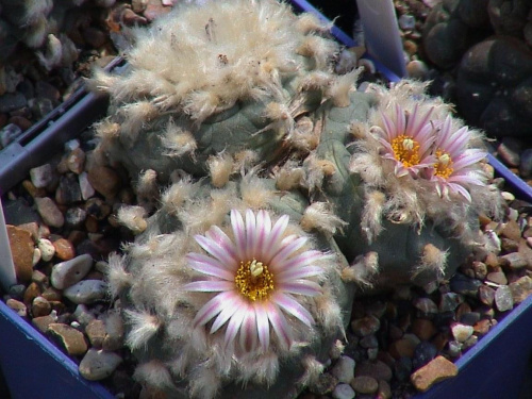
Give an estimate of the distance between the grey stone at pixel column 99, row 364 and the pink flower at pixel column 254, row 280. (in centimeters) Approx. 4.3 centimeters
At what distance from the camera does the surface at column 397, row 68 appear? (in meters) Approx. 0.265 meters
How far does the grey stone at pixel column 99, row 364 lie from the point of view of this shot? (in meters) Approx. 0.221 meters
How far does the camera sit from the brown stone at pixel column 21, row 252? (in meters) Approx. 0.231 meters
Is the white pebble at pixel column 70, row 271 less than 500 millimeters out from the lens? Yes
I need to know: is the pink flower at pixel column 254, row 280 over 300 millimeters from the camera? No
